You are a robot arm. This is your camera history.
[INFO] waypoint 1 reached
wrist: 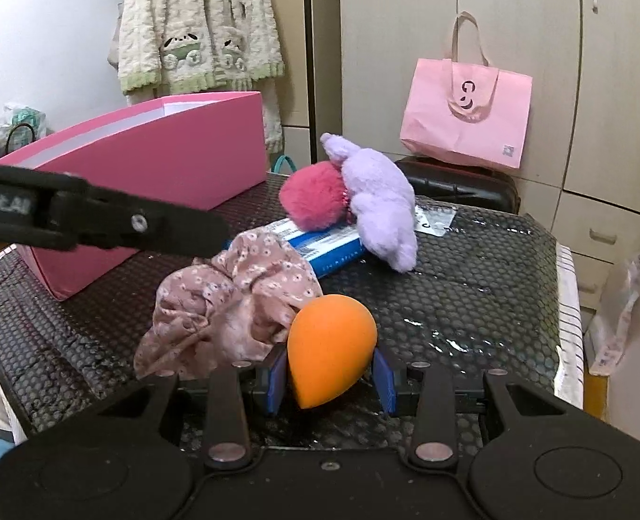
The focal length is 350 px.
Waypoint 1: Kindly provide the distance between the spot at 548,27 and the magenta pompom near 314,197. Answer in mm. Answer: 893 millimeters or so.
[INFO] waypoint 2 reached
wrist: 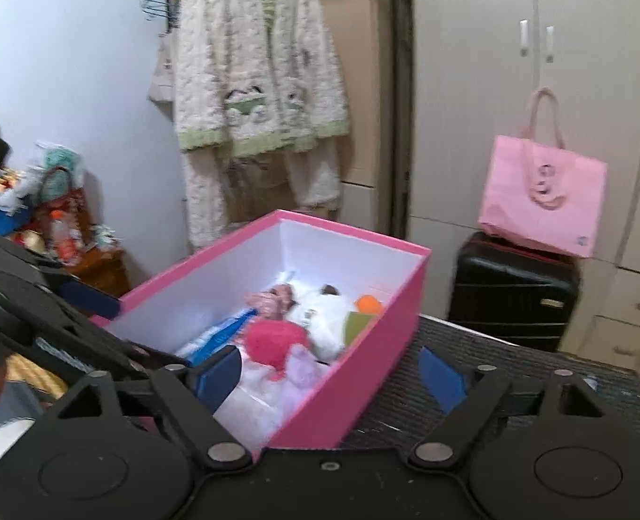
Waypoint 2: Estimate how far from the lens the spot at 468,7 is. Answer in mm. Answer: About 708 millimeters from the camera.
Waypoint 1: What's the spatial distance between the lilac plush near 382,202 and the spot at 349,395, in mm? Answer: I get 136 millimeters.
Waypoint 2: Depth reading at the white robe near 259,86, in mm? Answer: It's roughly 865 millimeters from the lens.
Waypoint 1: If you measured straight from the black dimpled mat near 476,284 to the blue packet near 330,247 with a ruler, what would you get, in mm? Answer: About 110 millimeters apart.
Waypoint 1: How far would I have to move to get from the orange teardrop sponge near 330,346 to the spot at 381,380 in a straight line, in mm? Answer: Roughly 24 millimeters in a straight line.
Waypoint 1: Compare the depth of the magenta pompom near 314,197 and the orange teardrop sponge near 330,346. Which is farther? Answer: I think the magenta pompom.
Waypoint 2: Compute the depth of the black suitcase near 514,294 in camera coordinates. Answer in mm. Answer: That's 782 millimeters.
